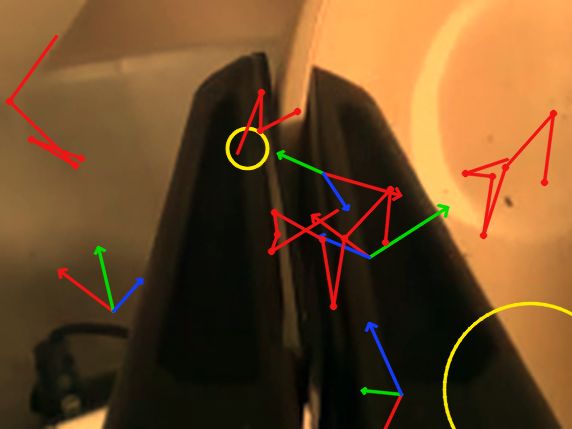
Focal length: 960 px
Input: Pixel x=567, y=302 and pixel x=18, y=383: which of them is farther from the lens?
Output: pixel x=18, y=383
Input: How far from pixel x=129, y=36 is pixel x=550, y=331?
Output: 659 mm
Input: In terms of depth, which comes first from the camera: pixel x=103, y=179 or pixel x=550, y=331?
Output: pixel x=550, y=331
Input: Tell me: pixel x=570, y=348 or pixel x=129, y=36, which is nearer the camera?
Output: pixel x=570, y=348
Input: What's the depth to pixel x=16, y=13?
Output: 547 mm
